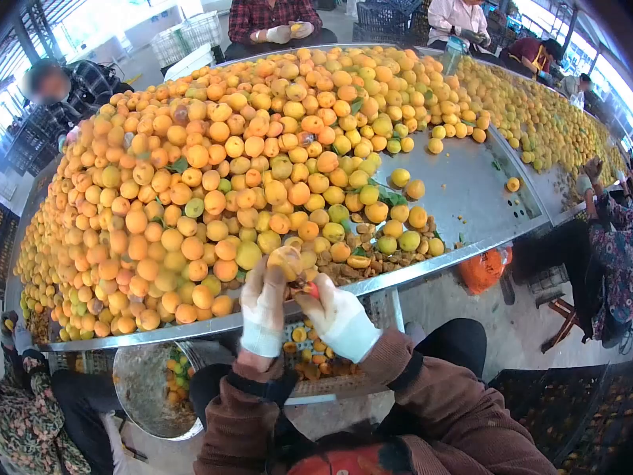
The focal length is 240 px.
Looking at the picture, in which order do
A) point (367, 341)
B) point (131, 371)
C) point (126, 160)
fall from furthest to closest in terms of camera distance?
point (131, 371) > point (126, 160) > point (367, 341)

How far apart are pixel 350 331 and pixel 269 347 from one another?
0.11 metres

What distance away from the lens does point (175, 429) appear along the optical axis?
0.42m

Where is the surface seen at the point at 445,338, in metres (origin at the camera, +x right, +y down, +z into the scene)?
(0.238, 0.180, 0.372)

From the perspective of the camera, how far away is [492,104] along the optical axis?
2.330 feet

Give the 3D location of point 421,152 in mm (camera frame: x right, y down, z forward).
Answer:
(304, -247, 629)

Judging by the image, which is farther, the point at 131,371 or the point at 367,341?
the point at 131,371

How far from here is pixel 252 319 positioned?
0.934 feet

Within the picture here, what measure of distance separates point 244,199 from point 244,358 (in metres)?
0.29

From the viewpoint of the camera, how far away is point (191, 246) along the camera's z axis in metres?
0.42

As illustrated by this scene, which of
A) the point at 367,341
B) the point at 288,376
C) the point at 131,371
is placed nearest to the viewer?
the point at 367,341

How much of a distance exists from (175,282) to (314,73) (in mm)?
571

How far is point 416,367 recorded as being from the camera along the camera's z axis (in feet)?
0.93

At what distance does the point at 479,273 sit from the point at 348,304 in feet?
2.40

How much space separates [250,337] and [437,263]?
0.36 meters

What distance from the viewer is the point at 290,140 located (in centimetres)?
48.5

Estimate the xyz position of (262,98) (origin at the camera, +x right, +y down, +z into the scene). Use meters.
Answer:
(-0.120, -0.323, 0.487)

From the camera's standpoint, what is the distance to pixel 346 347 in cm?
29.1

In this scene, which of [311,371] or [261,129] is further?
[311,371]

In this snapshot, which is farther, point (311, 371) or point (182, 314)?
point (311, 371)

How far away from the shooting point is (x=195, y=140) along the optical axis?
400 millimetres

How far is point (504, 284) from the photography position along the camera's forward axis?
0.82 m

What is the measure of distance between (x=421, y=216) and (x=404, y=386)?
342 millimetres
